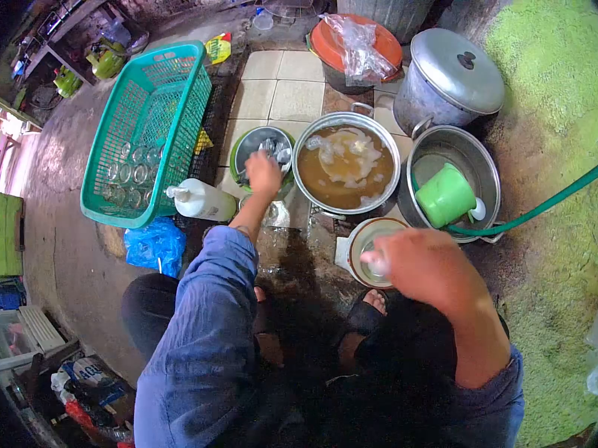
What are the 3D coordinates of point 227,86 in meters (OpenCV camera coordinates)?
(-0.291, -0.543, 0.766)

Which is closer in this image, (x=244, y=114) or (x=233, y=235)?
(x=233, y=235)

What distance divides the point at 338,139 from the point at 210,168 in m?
0.458

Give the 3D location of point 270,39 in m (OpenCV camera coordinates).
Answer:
(-0.143, -0.824, 0.778)

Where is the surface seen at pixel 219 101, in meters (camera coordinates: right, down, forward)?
(-0.305, -0.454, 0.736)

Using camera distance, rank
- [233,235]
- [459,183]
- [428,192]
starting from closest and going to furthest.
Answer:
[233,235], [459,183], [428,192]

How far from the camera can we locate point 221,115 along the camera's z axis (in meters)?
0.775

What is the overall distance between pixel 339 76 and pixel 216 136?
0.485 metres

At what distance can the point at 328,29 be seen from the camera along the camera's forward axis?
21.47 inches

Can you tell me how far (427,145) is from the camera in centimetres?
64.6

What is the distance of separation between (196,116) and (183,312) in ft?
2.122

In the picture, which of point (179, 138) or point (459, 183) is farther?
point (179, 138)

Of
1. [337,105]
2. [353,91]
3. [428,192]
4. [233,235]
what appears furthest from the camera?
[337,105]

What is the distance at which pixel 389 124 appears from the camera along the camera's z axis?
777 mm

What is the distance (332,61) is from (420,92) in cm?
28.5

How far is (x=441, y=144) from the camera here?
63.4 centimetres

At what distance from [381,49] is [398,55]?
0.073 m

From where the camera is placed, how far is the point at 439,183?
1.534 feet

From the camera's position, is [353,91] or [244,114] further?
[244,114]

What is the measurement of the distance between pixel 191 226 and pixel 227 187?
19.3cm

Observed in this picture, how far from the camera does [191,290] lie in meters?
0.285

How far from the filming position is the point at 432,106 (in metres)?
0.522

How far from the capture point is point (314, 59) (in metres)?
0.806
